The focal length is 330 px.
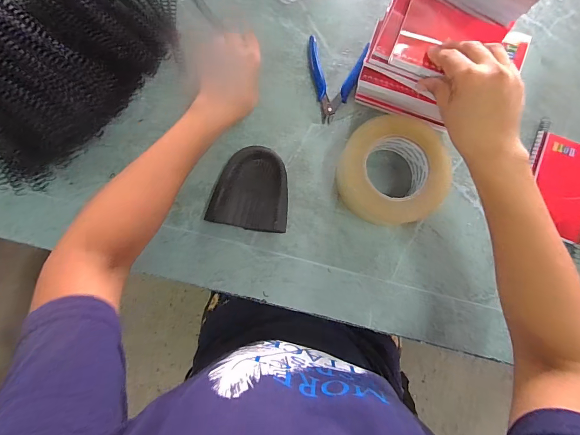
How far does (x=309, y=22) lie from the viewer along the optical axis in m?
0.47

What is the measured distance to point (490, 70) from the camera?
0.926ft

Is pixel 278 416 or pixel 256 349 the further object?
pixel 256 349

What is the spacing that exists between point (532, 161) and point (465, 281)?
187 mm

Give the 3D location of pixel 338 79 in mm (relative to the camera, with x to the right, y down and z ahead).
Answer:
(68, -192, 463)

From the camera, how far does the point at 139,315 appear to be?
1.24 meters

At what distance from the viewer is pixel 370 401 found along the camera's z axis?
30.7 cm

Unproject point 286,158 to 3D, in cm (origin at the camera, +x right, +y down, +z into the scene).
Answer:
(-0.5, -7.9, 45.0)

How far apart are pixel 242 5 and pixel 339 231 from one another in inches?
13.72

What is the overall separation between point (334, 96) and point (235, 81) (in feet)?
0.47

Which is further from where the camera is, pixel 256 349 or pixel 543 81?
pixel 543 81

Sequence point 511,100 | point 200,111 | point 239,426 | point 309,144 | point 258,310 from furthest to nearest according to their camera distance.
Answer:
point 258,310 > point 309,144 > point 200,111 > point 511,100 > point 239,426

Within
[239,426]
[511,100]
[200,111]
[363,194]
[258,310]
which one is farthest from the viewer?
[258,310]

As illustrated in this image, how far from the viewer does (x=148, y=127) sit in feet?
1.50

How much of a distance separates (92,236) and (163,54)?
0.29 m

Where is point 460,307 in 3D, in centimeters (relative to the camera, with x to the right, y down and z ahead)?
(22.3, 11.8, 43.7)

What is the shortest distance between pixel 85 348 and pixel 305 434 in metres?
0.19

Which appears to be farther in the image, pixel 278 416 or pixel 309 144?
pixel 309 144

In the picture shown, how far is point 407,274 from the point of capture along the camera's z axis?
0.44 meters

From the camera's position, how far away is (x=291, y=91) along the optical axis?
46.2 cm

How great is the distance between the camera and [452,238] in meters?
0.44

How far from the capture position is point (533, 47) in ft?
1.57

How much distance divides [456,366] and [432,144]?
112.2cm
